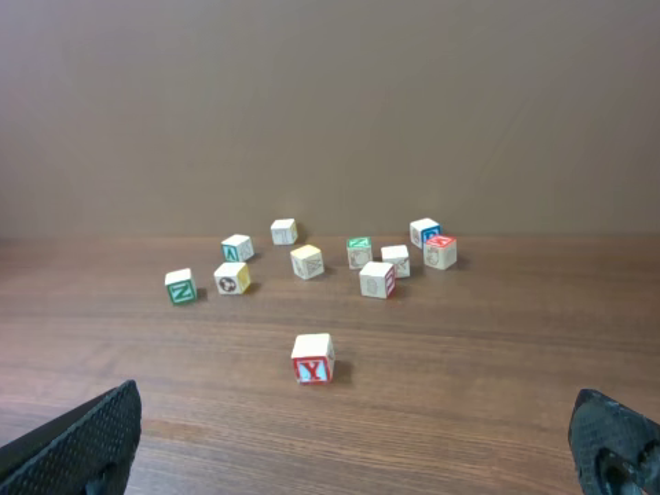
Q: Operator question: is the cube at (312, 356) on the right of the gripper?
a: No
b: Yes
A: a: No
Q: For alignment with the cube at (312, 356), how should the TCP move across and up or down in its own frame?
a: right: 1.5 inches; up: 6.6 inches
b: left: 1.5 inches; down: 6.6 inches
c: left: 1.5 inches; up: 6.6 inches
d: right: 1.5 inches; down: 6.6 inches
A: b: left: 1.5 inches; down: 6.6 inches
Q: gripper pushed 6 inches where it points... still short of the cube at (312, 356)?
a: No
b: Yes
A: b: Yes
